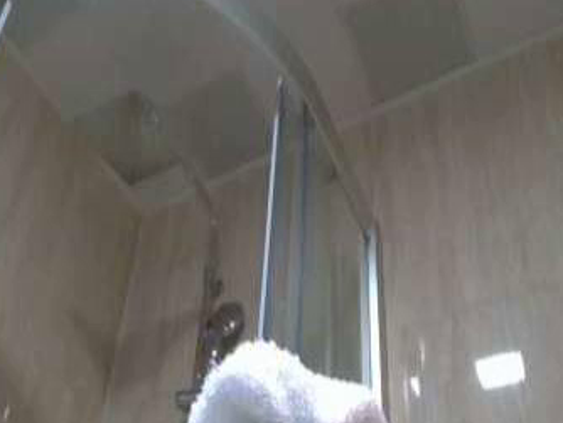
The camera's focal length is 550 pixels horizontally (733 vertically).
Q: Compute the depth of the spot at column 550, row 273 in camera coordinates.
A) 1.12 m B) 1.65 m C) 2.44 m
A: A) 1.12 m
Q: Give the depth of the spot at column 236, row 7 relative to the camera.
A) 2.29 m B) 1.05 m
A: B) 1.05 m
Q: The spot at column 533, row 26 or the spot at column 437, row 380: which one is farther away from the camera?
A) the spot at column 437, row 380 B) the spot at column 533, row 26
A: B) the spot at column 533, row 26
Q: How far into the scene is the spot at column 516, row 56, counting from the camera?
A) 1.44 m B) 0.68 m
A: A) 1.44 m
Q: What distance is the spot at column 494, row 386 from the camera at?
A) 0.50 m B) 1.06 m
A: B) 1.06 m
